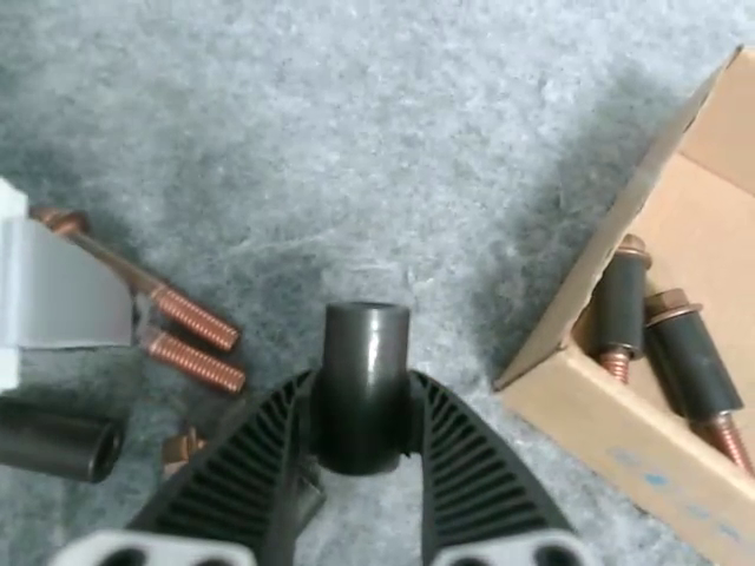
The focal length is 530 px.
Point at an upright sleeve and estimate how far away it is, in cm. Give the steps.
Pixel: (365, 343)
Endpoints: (357, 475), (368, 302)
Size in pixels = sqrt((368 - 357)**2 + (475 - 302)**2) = 173 px
True size ~ 3.8 cm
Depth = focal length * true size / size in pixels = 530 * 3.8 / 173 = 11.6 cm
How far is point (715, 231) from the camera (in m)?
0.212
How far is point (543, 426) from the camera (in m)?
0.167
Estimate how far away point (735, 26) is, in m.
0.268
